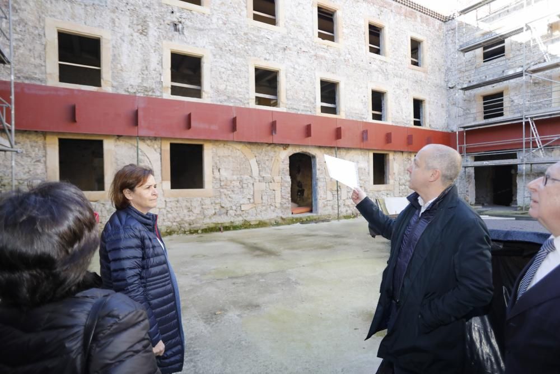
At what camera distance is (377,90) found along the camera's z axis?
12.9m

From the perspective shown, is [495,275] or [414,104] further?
[414,104]

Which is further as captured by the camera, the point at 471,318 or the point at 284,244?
the point at 284,244

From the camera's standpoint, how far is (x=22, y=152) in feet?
24.0

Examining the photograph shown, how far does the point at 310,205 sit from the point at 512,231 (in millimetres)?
11410

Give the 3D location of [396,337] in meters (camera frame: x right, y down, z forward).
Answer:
(0.67, 0.87, 1.76)

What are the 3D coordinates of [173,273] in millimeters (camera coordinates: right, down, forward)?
(-710, 574, 2041)

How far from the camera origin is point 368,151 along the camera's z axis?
12570 mm

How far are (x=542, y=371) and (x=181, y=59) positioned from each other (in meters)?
12.9

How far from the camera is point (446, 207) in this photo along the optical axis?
1.74 m

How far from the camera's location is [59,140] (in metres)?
12.6

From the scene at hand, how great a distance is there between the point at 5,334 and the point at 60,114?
848 centimetres

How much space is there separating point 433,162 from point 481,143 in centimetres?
1444

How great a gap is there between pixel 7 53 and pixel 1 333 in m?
9.10

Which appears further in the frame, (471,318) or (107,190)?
(107,190)

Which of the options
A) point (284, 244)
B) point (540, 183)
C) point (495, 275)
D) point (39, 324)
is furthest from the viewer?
point (284, 244)

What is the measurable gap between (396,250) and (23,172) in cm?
874

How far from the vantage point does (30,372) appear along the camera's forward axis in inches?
32.4

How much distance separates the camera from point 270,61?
412 inches

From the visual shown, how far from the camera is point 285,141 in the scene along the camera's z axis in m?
10.5

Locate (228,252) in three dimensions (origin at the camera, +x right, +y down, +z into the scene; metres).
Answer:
(-1.11, 1.41, 6.57)

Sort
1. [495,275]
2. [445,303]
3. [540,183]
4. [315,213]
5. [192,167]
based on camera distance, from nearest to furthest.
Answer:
1. [540,183]
2. [445,303]
3. [495,275]
4. [315,213]
5. [192,167]

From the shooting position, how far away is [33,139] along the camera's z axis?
745cm
